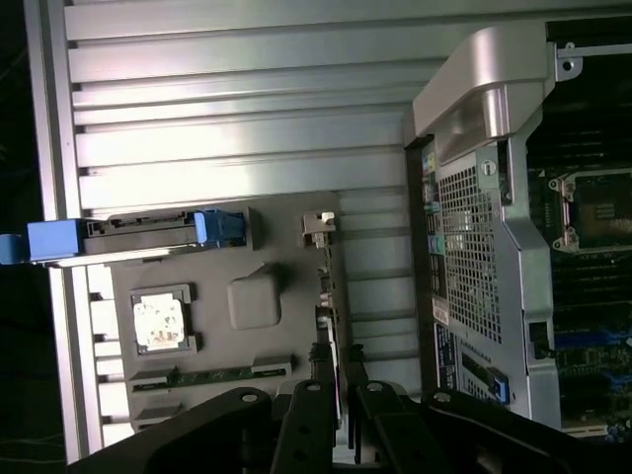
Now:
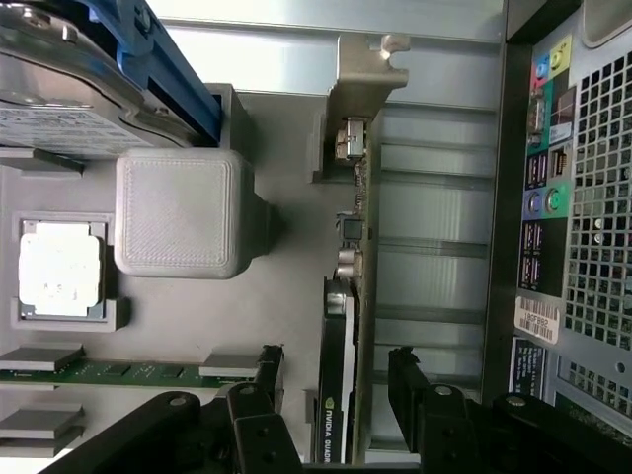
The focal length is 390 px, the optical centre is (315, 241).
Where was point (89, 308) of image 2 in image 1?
[179, 342]
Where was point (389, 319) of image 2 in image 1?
[359, 321]
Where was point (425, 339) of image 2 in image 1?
[383, 330]
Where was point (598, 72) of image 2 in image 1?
[446, 179]
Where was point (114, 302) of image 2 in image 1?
[193, 337]
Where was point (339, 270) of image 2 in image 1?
[322, 303]
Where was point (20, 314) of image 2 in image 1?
[138, 351]
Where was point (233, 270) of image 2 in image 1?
[276, 321]
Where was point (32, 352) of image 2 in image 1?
[147, 373]
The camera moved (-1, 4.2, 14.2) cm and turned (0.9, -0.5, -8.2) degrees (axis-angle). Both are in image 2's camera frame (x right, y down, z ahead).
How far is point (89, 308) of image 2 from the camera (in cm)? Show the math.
In image 1: (179, 342)
Lens distortion: small
With the camera's turn undone = (179, 342) rotated by (-0.9, 0.5, 8.2) degrees = (169, 328)
Shift in x = 169 − 89 = 80 px
Pixels from centre = 169 − 315 = -146 px
Depth = (focal length × move right − pixels from centre × move ahead) / shift = (390 × (-1) − (-146) × 14.2) / 80 = (-390 − (-2073.2)) / 80 = 1683.2 / 80 = 21.0 cm
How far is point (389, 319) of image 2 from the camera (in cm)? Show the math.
In image 1: (359, 321)
Lens distortion: small
With the camera's turn undone = (359, 321) rotated by (-0.9, 0.5, 8.2) degrees = (350, 333)
Shift in x = 350 − 389 = -39 px
Pixels from centre = 350 − 315 = 35 px
Depth = (focal length × move right − pixels from centre × move ahead) / shift = (390 × (-1) − 35 × 14.2) / (-39) = (-390 − 497) / (-39) = -887 / (-39) = 22.7 cm
